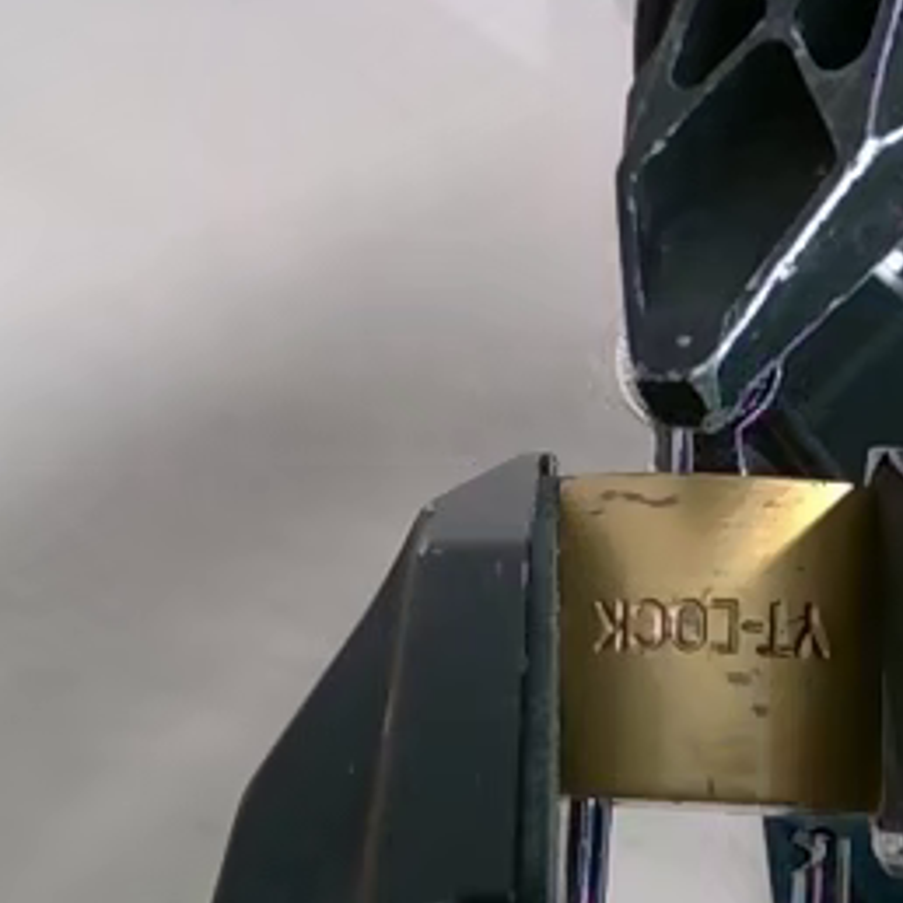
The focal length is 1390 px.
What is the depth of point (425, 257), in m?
0.430
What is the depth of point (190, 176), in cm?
38.8
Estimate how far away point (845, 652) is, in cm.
9.8
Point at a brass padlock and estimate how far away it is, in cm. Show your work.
Pixel: (715, 593)
Opposite edges: (719, 477), (719, 803)
Span in the image = 803 - 477 = 326 px
Actual span ~ 2.3 cm
Distance from the camera = focal length * actual span / span in the image = 1390 * 2.3 / 326 = 9.8 cm
